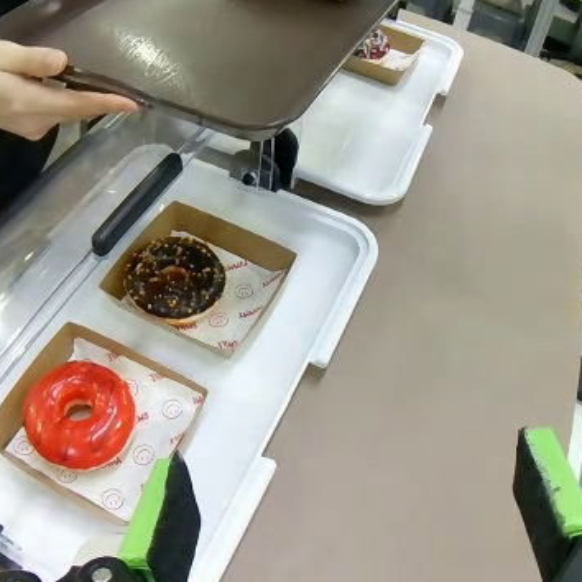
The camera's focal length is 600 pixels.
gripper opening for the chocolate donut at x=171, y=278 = 0.092 m
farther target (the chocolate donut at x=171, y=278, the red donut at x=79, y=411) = the chocolate donut
